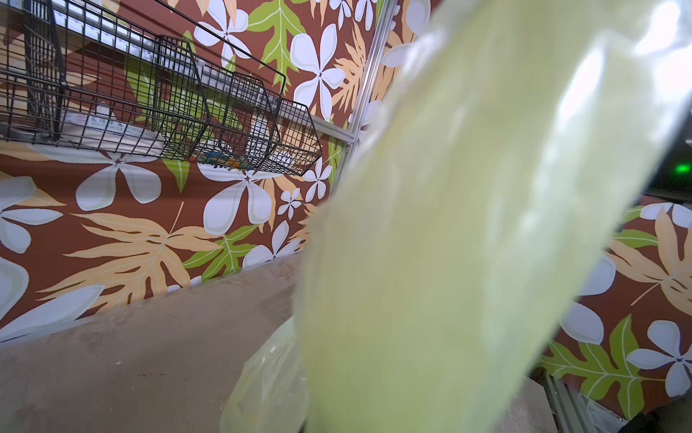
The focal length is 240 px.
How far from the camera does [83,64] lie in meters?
0.297

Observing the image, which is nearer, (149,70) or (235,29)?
(149,70)

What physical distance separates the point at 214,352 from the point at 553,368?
2.586ft

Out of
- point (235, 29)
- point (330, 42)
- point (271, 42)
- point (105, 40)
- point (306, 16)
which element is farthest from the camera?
point (330, 42)

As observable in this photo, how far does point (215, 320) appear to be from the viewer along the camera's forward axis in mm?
445

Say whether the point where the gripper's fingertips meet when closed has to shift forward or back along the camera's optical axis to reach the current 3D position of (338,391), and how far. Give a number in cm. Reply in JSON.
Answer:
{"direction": "back", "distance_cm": 4.0}

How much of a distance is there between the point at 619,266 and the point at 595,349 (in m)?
0.194

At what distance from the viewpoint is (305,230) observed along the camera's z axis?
836mm

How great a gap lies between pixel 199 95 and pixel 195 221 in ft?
0.751

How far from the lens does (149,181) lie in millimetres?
404

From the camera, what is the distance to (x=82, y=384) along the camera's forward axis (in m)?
0.296

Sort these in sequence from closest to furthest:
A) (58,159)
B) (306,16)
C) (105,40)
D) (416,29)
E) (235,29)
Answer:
1. (105,40)
2. (58,159)
3. (235,29)
4. (306,16)
5. (416,29)

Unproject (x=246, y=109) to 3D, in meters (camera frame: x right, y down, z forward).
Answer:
(-0.197, -0.198, 0.489)

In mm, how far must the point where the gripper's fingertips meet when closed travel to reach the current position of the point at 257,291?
520

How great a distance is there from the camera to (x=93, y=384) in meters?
0.299

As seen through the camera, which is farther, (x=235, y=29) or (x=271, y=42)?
(x=271, y=42)

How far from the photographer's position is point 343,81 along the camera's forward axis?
722 mm

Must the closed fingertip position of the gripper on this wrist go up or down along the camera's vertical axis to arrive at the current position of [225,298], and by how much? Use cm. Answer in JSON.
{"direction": "down", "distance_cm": 11.4}

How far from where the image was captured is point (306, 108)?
1.958ft

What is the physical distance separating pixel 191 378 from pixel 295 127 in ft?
1.693

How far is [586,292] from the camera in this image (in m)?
0.567

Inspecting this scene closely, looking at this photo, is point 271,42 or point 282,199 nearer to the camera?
point 271,42

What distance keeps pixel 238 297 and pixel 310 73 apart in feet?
1.716

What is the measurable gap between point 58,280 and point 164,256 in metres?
0.136

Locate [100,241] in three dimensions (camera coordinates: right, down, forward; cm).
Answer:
(-38.2, 4.0, 37.8)

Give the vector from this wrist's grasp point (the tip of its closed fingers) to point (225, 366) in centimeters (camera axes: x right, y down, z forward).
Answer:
(-18.2, 16.8, 27.6)

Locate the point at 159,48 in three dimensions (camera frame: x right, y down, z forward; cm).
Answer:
(-24.8, -20.8, 32.4)
